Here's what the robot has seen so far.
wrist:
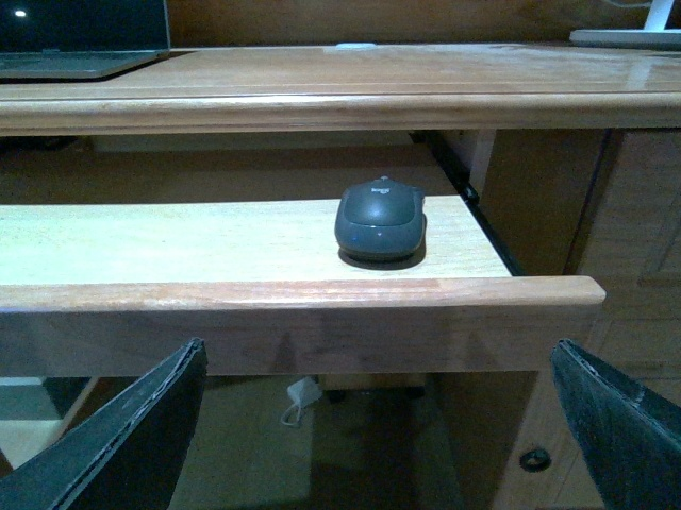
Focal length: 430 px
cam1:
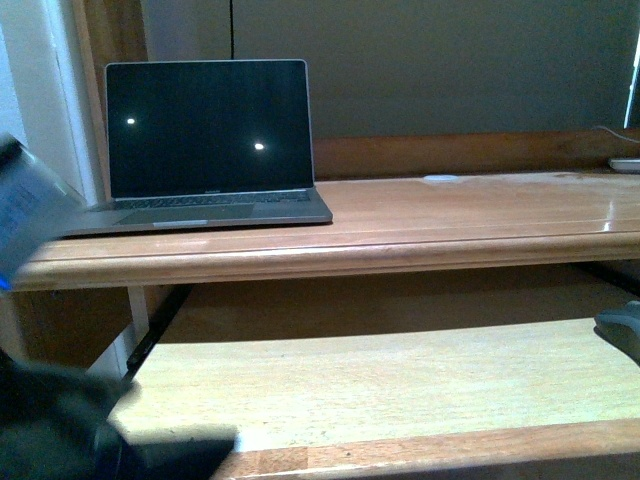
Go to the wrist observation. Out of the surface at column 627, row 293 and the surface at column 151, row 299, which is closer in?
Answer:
the surface at column 151, row 299
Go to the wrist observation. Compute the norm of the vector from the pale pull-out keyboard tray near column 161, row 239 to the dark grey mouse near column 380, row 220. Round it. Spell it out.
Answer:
sixteen centimetres
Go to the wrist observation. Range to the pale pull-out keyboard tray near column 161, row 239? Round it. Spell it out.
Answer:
thirty centimetres
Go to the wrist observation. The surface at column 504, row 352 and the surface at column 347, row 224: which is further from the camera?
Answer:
the surface at column 347, row 224
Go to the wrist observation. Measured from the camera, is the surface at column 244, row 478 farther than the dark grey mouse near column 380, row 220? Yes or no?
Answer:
yes
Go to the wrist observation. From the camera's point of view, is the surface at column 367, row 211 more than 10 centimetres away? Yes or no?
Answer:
yes
